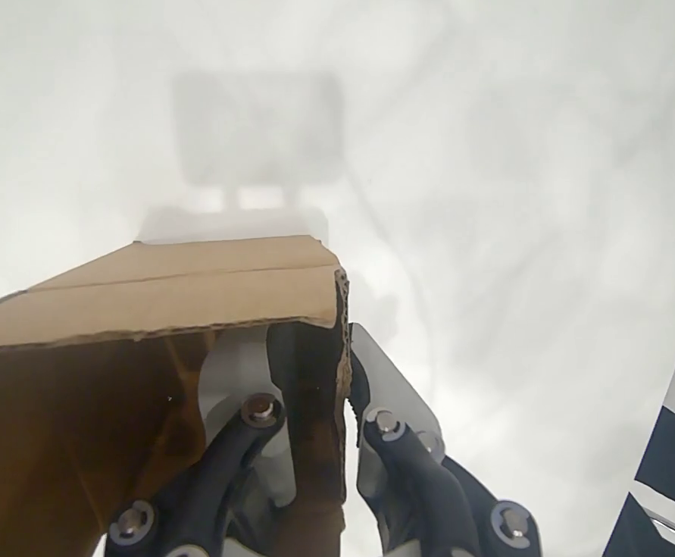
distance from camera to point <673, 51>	18.2 centimetres
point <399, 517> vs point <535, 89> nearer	Point <399, 517>
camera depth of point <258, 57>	15.3 centimetres
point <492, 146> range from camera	17.8 centimetres
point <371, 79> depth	16.2 centimetres
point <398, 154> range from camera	17.1 centimetres
